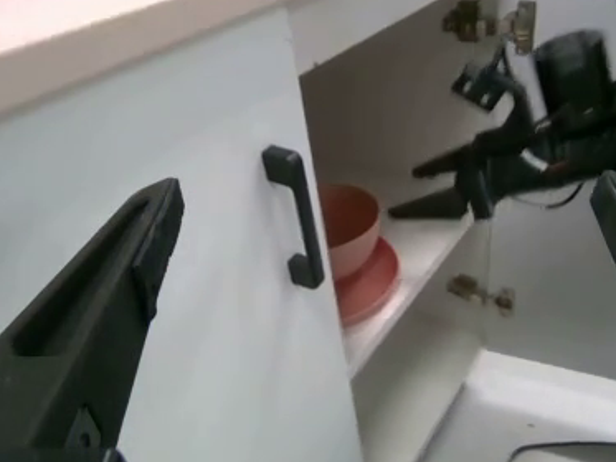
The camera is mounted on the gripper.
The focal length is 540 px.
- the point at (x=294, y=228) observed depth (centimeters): 33.6
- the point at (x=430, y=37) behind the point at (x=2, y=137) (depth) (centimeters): 47.1
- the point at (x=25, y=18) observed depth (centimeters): 19.7
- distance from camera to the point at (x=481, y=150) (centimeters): 48.0
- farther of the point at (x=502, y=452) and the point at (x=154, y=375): point at (x=502, y=452)
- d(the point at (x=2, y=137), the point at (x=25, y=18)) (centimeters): 4.8
